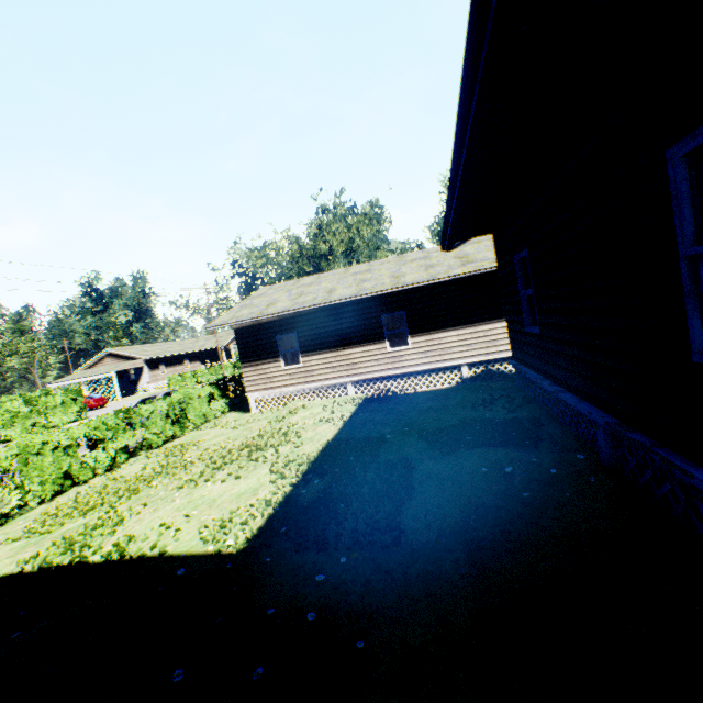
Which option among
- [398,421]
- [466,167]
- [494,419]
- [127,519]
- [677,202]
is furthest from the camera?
[398,421]

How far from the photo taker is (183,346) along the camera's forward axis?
183ft

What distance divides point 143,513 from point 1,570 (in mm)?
2403

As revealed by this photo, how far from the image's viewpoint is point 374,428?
8320 mm

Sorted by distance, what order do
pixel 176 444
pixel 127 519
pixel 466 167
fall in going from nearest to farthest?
pixel 466 167 → pixel 127 519 → pixel 176 444

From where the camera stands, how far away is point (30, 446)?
9.61m

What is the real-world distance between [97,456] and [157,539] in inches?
342

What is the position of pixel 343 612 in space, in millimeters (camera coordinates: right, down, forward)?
(-72, 2280, 3072)

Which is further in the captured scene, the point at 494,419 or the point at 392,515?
the point at 494,419

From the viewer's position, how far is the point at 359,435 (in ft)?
26.3

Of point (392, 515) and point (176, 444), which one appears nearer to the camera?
point (392, 515)

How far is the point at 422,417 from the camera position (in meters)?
8.47

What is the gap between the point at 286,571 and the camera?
3.76 m

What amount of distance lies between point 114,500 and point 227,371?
4049 centimetres

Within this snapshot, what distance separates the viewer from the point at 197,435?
1479 centimetres

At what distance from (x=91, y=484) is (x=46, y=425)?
20.4 metres

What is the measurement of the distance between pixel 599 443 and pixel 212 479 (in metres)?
6.69

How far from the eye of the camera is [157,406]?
15203 millimetres

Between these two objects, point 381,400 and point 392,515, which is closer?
point 392,515

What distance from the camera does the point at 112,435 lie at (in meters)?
12.1

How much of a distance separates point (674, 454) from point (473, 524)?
2.00 m

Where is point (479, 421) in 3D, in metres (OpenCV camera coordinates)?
(2.68, 1.46, 7.37)

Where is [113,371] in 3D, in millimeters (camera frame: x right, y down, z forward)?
(-27972, 2390, 41344)
